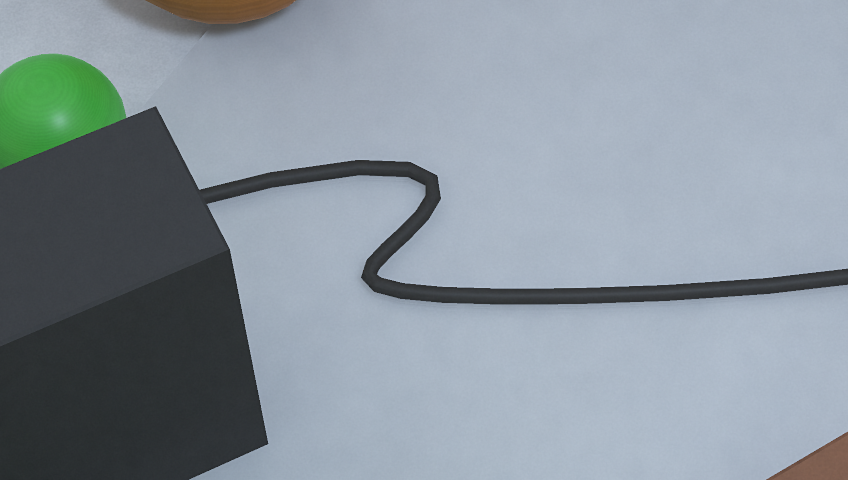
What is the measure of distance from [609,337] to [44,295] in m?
0.167

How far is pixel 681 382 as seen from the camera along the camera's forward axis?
520 mm

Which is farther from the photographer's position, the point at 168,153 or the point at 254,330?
the point at 254,330

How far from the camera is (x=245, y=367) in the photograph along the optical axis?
47.3cm

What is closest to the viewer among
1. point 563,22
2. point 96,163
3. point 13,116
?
point 96,163

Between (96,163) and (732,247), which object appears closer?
(96,163)

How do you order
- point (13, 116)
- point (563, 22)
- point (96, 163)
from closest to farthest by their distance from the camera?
point (96, 163)
point (13, 116)
point (563, 22)

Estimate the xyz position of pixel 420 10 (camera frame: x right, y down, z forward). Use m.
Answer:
(-0.001, -0.067, 0.583)

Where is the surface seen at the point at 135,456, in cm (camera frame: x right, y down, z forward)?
(-7.0, 5.2, 48.3)

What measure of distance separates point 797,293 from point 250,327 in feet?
0.477

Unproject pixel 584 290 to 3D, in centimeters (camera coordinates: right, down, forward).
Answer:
(4.2, 1.3, 52.9)

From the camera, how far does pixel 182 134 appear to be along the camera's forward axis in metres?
0.562

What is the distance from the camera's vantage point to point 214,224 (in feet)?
1.410

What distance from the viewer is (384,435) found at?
51.3cm

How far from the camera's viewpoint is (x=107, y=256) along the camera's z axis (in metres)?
0.426

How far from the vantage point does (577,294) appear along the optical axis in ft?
1.734

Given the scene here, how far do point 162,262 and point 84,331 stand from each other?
0.88 inches

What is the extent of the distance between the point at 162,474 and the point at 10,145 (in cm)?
9.6

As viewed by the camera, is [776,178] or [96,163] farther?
[776,178]

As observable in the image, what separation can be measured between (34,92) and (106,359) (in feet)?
0.356

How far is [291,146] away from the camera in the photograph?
559 mm

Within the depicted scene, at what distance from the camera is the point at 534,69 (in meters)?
0.571

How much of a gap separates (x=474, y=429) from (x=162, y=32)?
0.513 feet
